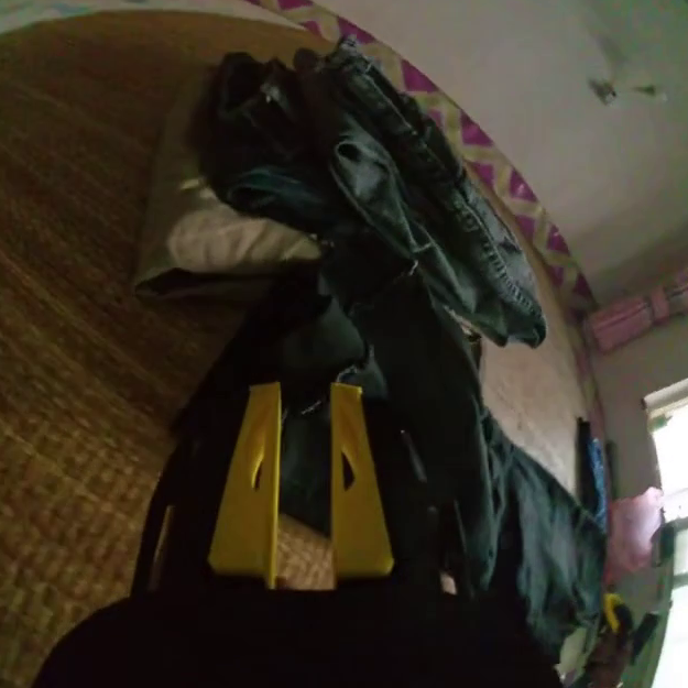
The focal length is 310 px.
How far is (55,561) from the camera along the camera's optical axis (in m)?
0.09

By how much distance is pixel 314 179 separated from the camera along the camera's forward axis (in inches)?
8.84

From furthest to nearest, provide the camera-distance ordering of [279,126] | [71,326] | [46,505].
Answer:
[279,126] > [71,326] > [46,505]

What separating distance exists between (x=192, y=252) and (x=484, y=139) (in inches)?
77.96

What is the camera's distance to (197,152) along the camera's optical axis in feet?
0.71

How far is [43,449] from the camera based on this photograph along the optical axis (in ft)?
0.39

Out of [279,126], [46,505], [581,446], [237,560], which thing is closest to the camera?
[237,560]

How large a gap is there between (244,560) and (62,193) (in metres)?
0.31

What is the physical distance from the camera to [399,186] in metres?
0.25

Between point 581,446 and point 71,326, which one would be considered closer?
point 71,326

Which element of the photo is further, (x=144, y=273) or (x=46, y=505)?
(x=144, y=273)

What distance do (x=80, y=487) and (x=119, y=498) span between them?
0.081 feet

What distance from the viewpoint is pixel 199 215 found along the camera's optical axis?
0.20 metres

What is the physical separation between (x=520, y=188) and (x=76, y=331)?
218.8cm

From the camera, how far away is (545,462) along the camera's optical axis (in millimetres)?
578

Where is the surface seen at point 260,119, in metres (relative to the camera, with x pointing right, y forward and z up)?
(-0.057, 0.197, 0.171)

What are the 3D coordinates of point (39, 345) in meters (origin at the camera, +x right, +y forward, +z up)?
(-0.193, 0.139, 0.006)

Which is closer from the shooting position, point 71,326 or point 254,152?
point 71,326

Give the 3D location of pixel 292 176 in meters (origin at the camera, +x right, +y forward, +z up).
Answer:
(-0.037, 0.221, 0.130)

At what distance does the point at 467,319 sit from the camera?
365 mm

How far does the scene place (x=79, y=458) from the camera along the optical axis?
0.13 meters

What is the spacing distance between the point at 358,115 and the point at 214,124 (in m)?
0.12

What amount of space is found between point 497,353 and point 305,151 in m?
0.51
